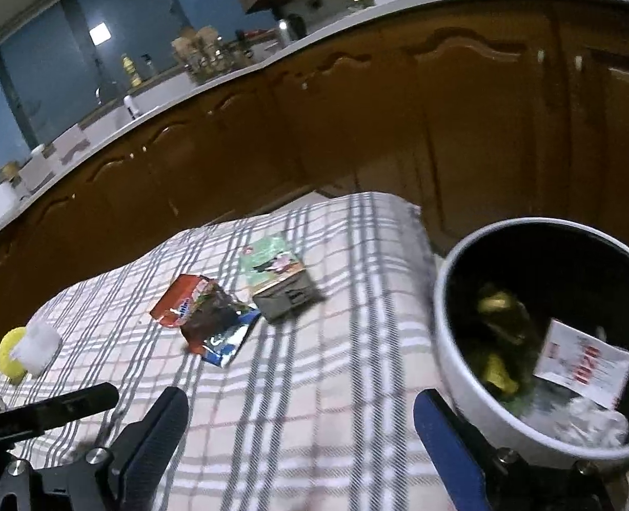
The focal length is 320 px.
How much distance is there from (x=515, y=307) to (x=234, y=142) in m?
1.474

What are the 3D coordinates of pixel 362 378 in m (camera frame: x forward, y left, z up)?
(0.175, -0.029, -0.072)

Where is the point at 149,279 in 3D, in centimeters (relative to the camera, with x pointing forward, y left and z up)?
(40.7, 23.5, -2.9)

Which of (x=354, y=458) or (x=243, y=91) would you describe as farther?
(x=243, y=91)

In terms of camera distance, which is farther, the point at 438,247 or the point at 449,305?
the point at 438,247

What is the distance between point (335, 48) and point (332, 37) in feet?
0.138

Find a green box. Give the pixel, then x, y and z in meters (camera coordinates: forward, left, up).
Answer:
(279, 276), at (0.250, 0.028, -0.017)

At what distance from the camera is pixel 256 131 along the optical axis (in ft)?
4.813

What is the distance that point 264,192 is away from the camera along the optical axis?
1611mm

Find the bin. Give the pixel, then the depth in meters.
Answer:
(455, 377), 0.145 meters

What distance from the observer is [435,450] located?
0.084 m

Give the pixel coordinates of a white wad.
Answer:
[35, 344]

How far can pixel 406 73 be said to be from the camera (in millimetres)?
673

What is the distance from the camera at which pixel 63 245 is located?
120.1 cm

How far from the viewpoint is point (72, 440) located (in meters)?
0.201

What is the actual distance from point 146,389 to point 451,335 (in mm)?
251

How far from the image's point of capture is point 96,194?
1216mm

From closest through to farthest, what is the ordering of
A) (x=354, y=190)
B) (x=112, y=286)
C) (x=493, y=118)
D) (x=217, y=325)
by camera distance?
(x=217, y=325)
(x=112, y=286)
(x=493, y=118)
(x=354, y=190)

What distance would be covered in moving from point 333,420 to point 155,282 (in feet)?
1.093

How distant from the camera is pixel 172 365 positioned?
25.2 centimetres
